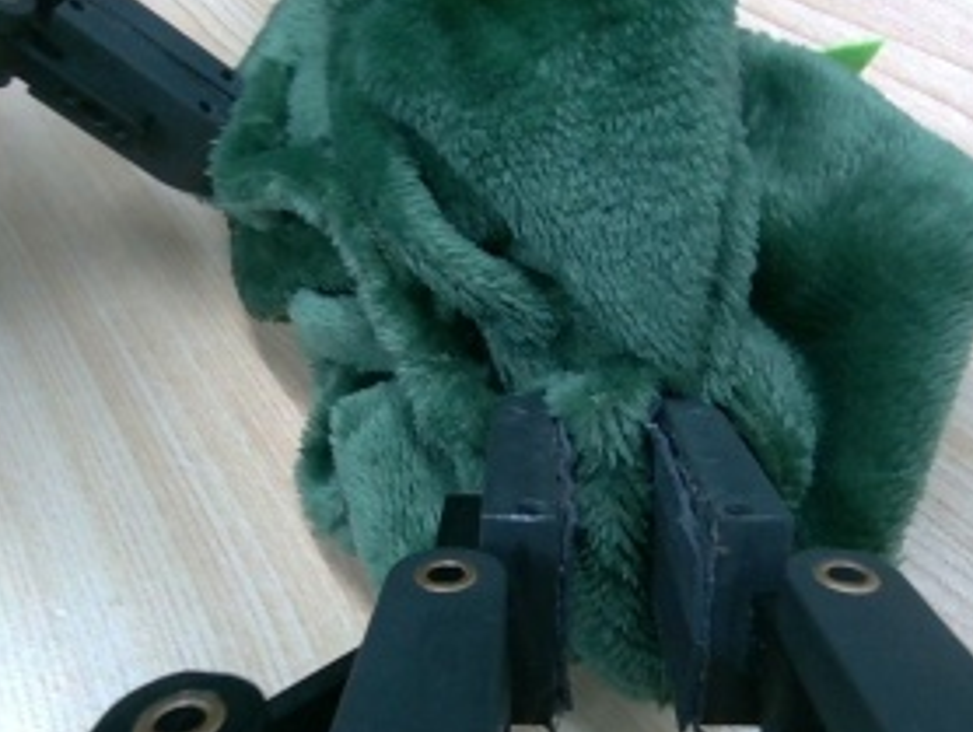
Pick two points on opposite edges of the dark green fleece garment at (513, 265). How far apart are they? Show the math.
Real size ≈ 13.0 cm
Endpoints: (224, 135), (929, 454)
Apparent size = √((929 - 224)² + (454 - 135)²) = 774 px
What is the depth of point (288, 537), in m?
0.149
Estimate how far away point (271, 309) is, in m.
0.156
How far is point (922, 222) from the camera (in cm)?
11.7
